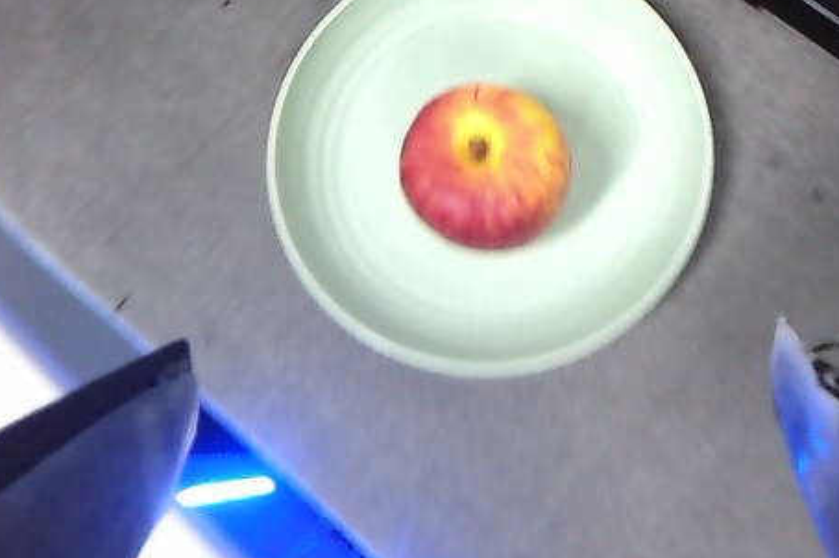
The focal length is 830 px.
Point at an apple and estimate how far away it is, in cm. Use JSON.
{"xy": [485, 152], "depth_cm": 32.4}
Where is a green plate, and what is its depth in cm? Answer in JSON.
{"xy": [525, 17], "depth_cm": 39.9}
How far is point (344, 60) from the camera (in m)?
0.392
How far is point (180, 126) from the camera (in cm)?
41.0
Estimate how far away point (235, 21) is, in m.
0.417
